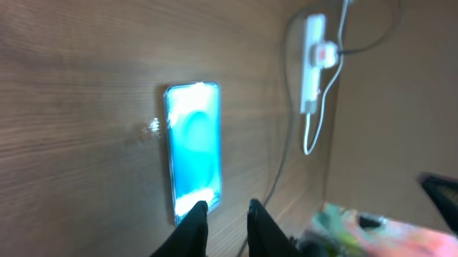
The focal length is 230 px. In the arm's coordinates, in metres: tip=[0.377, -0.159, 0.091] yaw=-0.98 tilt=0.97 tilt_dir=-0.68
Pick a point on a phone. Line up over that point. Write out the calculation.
Phone: pixel (191, 99)
Going straight down, the gripper lands at: (94, 155)
Offset right in the picture ≈ 0.091 m
Offset up in the picture ≈ 0.033 m
Picture right, in the arm's axes = (cos(yaw), sin(yaw)) = (cos(-0.98), sin(-0.98)) = (0.557, -0.830)
Picture up, in the arm's axes = (-sin(yaw), cos(yaw)) = (0.830, 0.557)
Move = offset right × picture right + offset up × picture up = 0.091 × (0.557, -0.830) + 0.033 × (0.830, 0.557) = (0.078, -0.057) m
Goal = tip + move = (0.377, -0.159) + (0.078, -0.057) = (0.455, -0.216) m
Length of the move = √(0.078² + (-0.057)²) = 0.097 m
Lined up already (within 0.02 m)? 0.097 ≥ 0.02, so no
